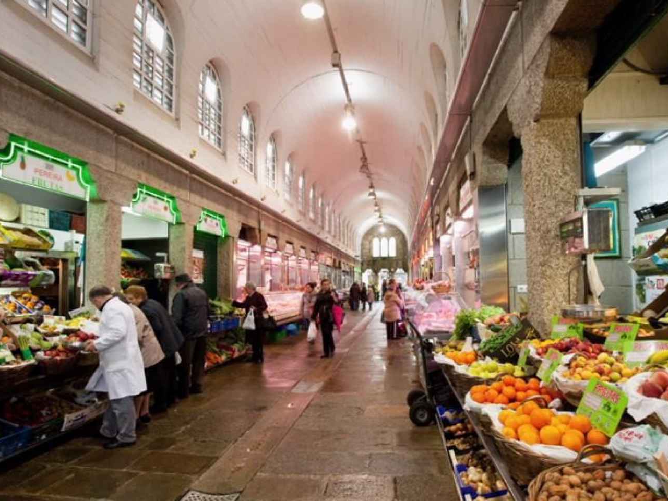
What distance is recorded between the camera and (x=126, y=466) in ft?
13.0

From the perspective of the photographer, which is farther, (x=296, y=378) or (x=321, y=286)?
(x=321, y=286)

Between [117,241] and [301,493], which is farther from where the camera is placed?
[117,241]

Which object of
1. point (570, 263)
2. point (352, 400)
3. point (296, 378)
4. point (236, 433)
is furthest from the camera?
point (296, 378)

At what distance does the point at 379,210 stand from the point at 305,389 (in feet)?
81.8

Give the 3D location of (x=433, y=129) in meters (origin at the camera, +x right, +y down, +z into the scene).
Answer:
(2.58, -3.11, 11.70)

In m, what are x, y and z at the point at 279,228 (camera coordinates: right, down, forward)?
(-1.67, -0.68, 14.73)

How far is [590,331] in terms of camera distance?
3412 millimetres

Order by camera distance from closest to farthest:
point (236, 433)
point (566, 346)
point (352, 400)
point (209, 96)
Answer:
1. point (566, 346)
2. point (236, 433)
3. point (352, 400)
4. point (209, 96)

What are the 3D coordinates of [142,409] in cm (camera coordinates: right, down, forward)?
(-206, 173, 516)

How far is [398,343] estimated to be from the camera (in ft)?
36.9

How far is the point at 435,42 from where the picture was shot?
27.2 ft

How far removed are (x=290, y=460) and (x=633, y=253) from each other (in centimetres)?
685

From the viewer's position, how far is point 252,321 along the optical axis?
853cm

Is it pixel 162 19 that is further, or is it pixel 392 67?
pixel 392 67

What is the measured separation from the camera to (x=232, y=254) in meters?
10.8

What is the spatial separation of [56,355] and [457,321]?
415 centimetres

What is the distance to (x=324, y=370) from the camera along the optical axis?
7.91 meters

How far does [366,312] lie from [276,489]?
19.8 m

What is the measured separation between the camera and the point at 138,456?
4.17 m

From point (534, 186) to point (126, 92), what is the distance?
564 centimetres

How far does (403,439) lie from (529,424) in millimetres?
2529

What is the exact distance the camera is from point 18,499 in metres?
3.40
